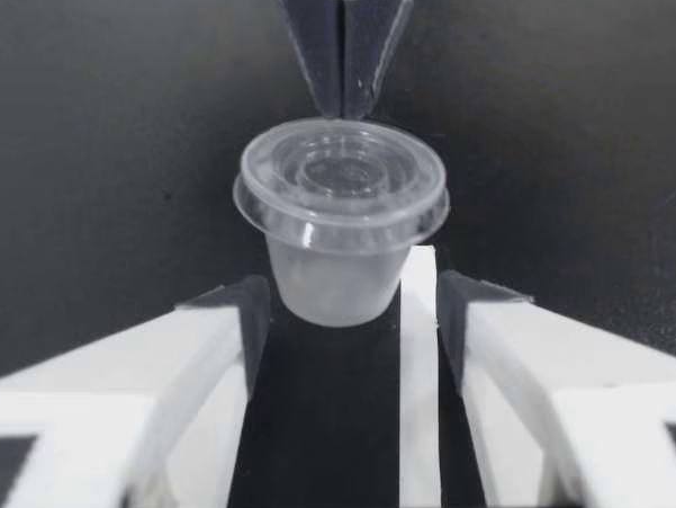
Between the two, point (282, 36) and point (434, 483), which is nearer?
point (434, 483)

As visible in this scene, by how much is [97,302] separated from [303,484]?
6.5cm

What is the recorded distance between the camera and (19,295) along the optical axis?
172 mm

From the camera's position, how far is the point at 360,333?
0.162 meters

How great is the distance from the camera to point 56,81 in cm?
20.1

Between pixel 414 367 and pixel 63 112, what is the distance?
117 millimetres

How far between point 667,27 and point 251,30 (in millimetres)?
117

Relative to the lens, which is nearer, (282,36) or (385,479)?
(385,479)

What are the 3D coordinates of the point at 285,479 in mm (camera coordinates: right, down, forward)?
(-11, 47, 149)

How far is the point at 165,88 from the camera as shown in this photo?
7.80 inches

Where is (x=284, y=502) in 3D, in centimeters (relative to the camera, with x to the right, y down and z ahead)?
(-1.1, 5.1, 14.7)

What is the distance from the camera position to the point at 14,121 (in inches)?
7.69

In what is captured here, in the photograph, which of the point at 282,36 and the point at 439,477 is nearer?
the point at 439,477

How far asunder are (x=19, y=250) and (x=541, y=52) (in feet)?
0.479

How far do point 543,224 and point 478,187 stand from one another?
19mm

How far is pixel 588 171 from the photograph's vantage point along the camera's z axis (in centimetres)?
17.8

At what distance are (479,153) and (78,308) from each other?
0.105 metres

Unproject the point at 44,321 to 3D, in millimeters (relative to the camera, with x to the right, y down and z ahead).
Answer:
(-68, 16, 168)

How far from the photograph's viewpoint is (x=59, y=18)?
211 millimetres

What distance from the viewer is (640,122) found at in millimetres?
184

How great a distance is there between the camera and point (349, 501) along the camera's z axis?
14.7 cm
